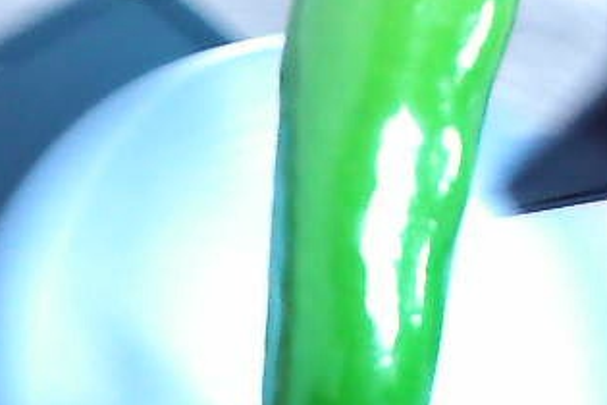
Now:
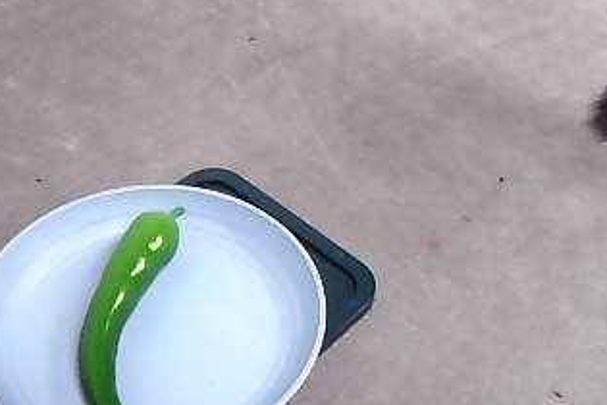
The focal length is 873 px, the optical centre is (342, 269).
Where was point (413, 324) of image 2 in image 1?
hidden
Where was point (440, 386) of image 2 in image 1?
hidden
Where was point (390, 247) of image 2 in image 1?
hidden
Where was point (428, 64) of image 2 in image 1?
out of view
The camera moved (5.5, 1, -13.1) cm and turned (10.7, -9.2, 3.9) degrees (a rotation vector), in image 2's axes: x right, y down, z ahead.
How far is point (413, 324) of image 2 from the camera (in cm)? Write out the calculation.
In image 1: hidden, so can't triangulate
Depth by eye ≈ 55.4 cm
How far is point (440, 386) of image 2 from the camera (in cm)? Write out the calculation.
In image 1: hidden, so can't triangulate
Depth by eye ≈ 52.5 cm
